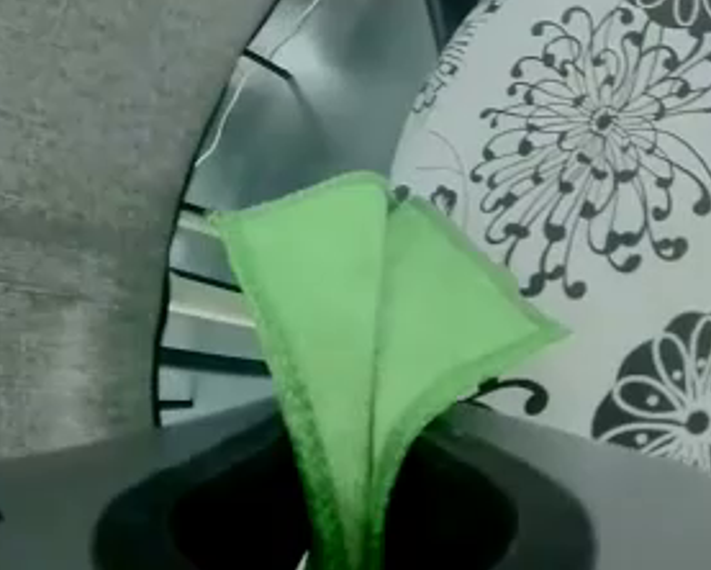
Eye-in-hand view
Input: the camera and the cloth @ column 355, row 324 less than 7.7cm apart?
Output: no
Input: Compare pixel column 699, row 109 with pixel column 242, row 111: which one is closer to the camera?
Output: Pixel column 699, row 109, by the look of it.
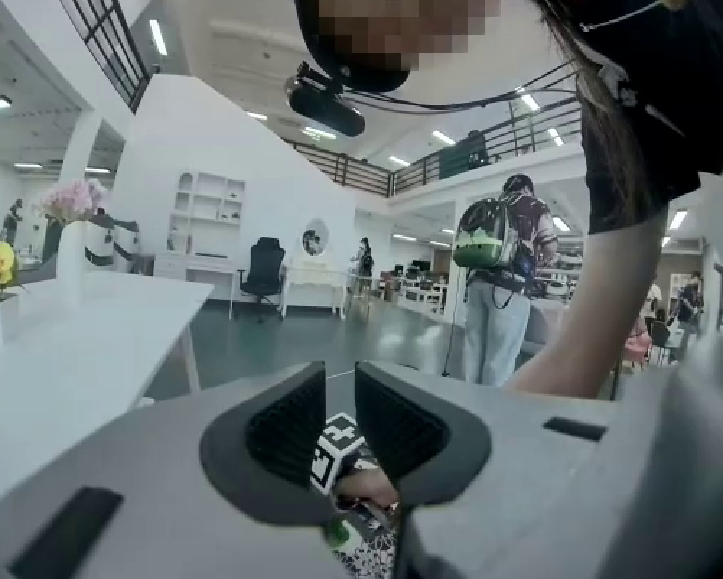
Input: the camera and pixel column 139, row 338 less than 60cm apart?
Output: yes
Input: Compare pixel column 476, row 80 with pixel column 334, row 146: which one is closer to the camera?
Output: Pixel column 476, row 80, by the look of it.
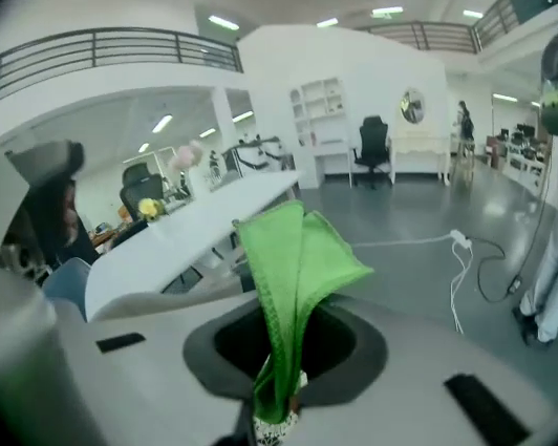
Input: the camera and pixel column 228, row 153 less than 500cm apart?
Output: yes
Input: Compare pixel column 392, row 246 with the cloth @ column 292, row 255: which one is closer to the camera?
Output: The cloth @ column 292, row 255, by the look of it.
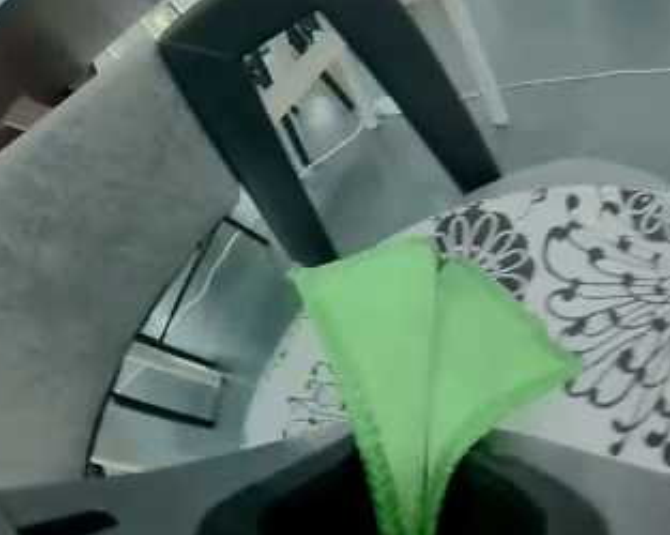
Input: the camera and pixel column 418, row 195 less than 41cm apart?
Output: no
Input: Compare pixel column 105, row 247 with pixel column 572, row 234: which one is closer to the camera?
Output: Pixel column 572, row 234, by the look of it.
